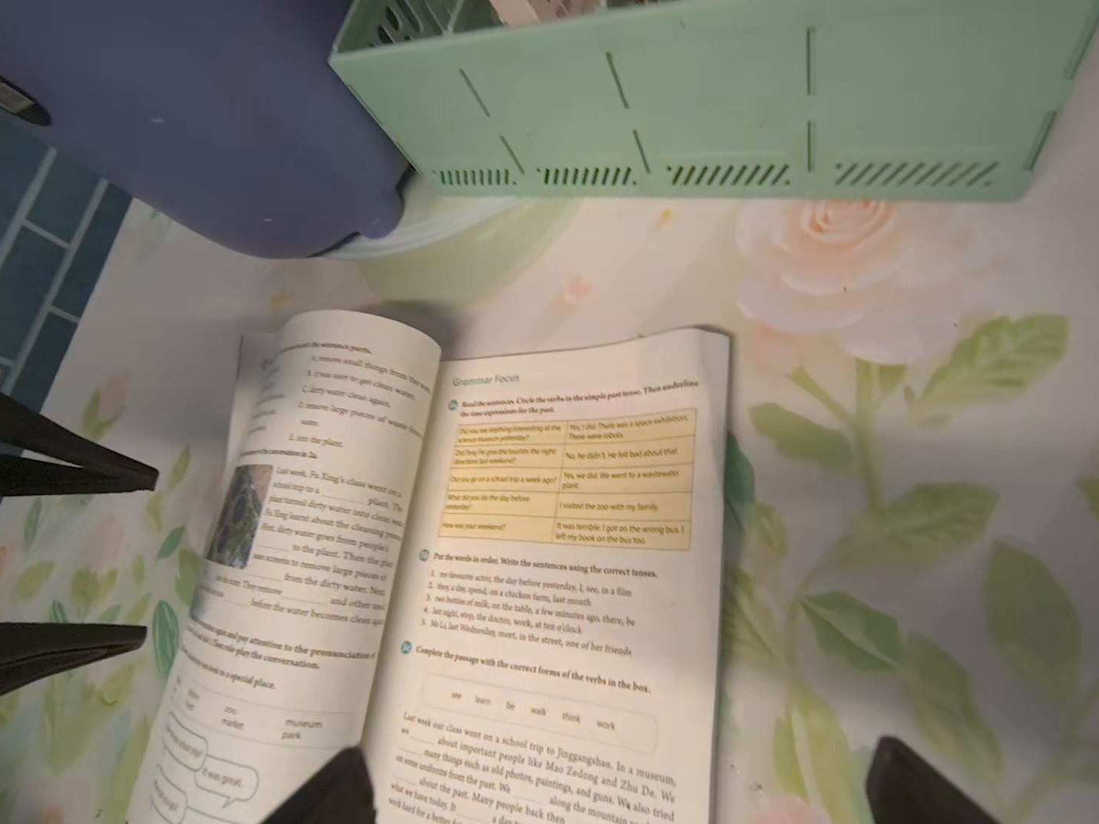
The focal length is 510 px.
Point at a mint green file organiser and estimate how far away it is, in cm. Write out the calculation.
Position in the image: (762, 99)
Endpoints: (361, 100), (1065, 100)
Span in the image = 1065 − 361 = 704 px
Physical span ≈ 31.8 cm
Depth = focal length × physical span / span in the image = 510 × 31.8 / 704 = 23.0 cm
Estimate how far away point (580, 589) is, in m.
0.230
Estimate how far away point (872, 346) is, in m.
0.216
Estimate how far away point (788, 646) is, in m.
0.197
